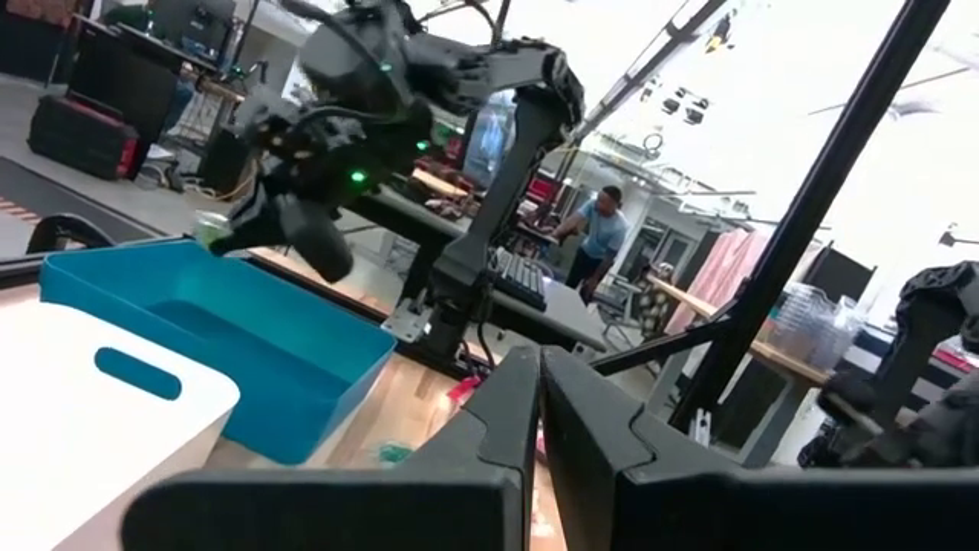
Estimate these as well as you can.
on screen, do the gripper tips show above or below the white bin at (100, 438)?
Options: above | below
above
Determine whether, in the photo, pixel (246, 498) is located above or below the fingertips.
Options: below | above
below
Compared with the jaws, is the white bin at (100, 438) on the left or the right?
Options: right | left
left
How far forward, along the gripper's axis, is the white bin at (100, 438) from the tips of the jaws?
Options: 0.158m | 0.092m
0.158m
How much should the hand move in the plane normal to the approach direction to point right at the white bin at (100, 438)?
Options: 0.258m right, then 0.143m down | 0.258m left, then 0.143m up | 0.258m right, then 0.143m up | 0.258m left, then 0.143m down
0.258m left, then 0.143m down
